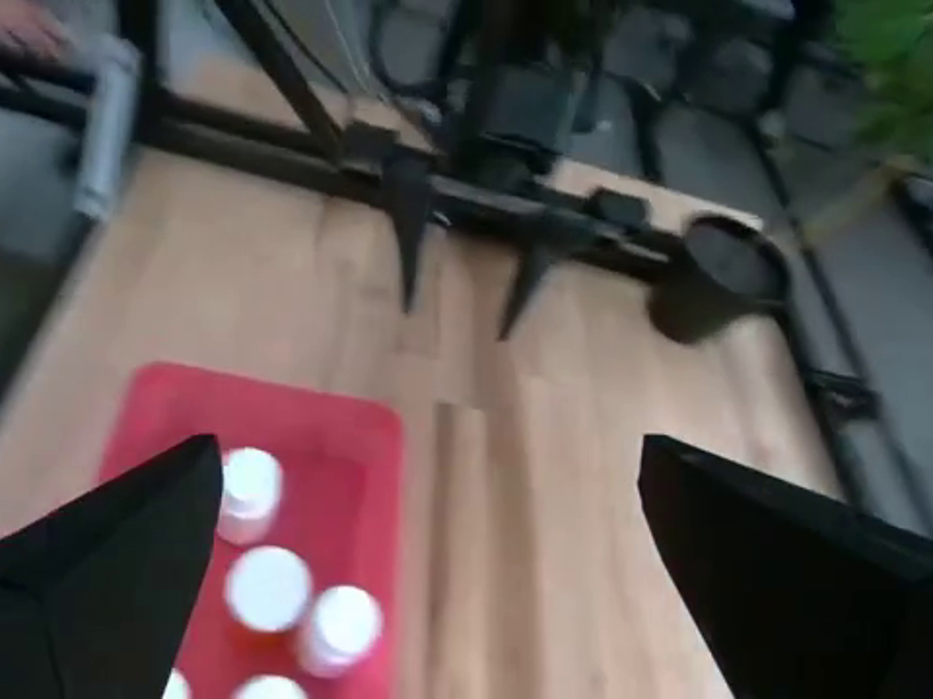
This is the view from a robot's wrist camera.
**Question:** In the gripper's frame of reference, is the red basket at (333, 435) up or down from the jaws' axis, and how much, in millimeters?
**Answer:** 172 mm down

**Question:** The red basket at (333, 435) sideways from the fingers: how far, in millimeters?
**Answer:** 47 mm to the left

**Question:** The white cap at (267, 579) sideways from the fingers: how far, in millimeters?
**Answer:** 75 mm to the left

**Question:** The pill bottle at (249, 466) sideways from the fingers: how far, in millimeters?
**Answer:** 92 mm to the left

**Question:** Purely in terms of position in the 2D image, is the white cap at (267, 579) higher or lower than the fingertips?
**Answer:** Lower

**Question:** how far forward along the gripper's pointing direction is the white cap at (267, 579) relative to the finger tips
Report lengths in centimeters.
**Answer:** 19.3 cm

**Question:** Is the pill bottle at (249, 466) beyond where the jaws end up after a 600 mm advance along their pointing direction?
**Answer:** No

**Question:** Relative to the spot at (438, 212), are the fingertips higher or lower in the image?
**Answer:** Lower

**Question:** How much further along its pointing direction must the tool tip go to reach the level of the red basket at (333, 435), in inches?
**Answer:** 13.0 in

